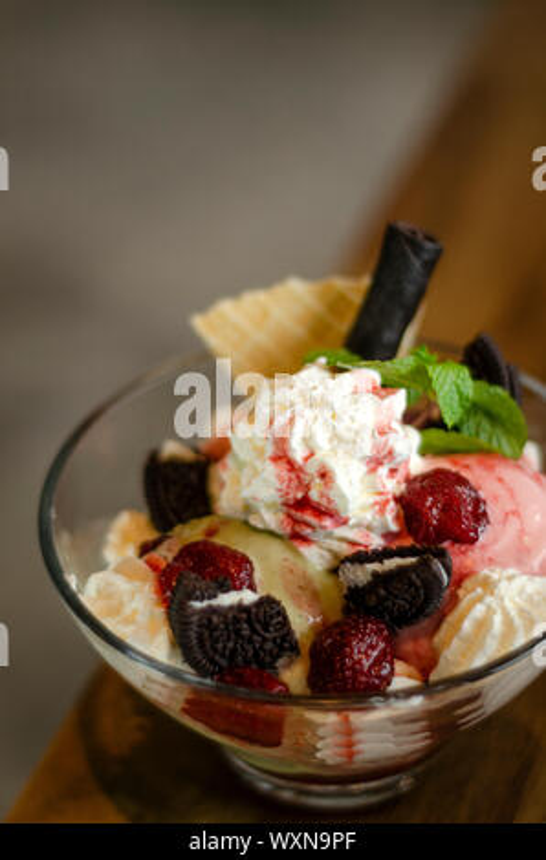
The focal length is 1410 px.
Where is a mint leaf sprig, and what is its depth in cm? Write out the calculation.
Location: (453, 399)
Edge pixels: (316, 350), (526, 440)
Size in pixels = sqrt((526 - 316)^2 + (440 - 350)^2) = 228 px
Physical size: about 6.4 cm
Distance = focal length * physical size / size in pixels = 1410 * 6.4 / 228 = 39.6 cm
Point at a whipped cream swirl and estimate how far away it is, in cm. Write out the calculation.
Location: (319, 460)
Edge pixels: (215, 509), (402, 423)
Size in pixels = sqrt((402 - 215)^2 + (509 - 423)^2) = 206 px
Physical size: about 5.5 cm
Distance = focal length * physical size / size in pixels = 1410 * 5.5 / 206 = 37.6 cm
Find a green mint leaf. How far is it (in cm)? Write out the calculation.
Location: (495, 419)
Edge pixels: (473, 383), (521, 454)
Size in pixels = sqrt((521 - 473)^2 + (454 - 383)^2) = 86 px
Physical size: about 2.4 cm
Distance = focal length * physical size / size in pixels = 1410 * 2.4 / 86 = 39.3 cm
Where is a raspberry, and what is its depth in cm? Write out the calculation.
Location: (207, 566)
Edge pixels: (160, 571), (251, 564)
Size in pixels = sqrt((251 - 160)^2 + (571 - 564)^2) = 91 px
Physical size: about 2.4 cm
Distance = focal length * physical size / size in pixels = 1410 * 2.4 / 91 = 37.2 cm
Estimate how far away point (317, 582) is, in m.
0.375
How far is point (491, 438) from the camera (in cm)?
39.4
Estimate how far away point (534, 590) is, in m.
0.357
